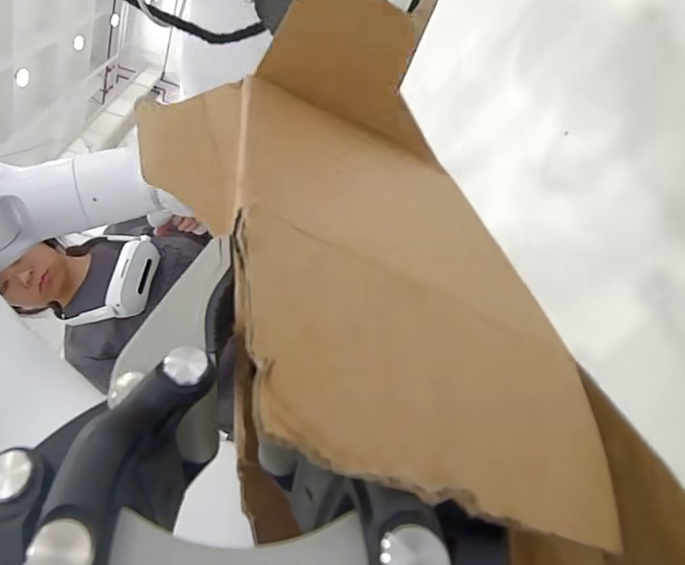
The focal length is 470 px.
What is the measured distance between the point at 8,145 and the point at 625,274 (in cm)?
653.5

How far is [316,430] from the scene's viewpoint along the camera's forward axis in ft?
0.221

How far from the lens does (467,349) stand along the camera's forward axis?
0.086m

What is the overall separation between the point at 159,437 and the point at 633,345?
0.747 ft

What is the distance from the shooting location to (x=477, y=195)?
394 millimetres

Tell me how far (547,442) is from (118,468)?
0.067 metres

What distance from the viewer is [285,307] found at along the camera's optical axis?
0.076m

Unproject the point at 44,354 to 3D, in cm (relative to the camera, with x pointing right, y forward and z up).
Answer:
(-27.5, 40.2, -7.0)

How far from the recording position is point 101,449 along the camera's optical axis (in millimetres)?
68

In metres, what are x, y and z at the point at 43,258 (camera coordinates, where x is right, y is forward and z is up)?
(-0.572, 0.818, 0.042)

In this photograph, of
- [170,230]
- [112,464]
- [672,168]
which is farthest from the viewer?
[170,230]

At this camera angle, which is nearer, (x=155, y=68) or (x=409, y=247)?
(x=409, y=247)

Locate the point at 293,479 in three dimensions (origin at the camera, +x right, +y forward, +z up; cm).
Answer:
(-0.9, 8.3, -3.4)

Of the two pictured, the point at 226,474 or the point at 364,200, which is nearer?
the point at 364,200

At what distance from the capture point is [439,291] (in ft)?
0.299

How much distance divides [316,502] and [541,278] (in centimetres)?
26.3

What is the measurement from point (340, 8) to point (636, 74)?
210mm

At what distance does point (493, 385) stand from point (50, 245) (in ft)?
3.200

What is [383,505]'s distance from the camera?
0.221 ft

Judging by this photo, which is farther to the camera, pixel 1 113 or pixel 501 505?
pixel 1 113

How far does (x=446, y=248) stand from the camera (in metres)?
0.101

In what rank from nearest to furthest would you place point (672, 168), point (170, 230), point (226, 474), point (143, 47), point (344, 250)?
point (344, 250), point (672, 168), point (226, 474), point (170, 230), point (143, 47)

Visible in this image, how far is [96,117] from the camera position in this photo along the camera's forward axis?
19.180ft
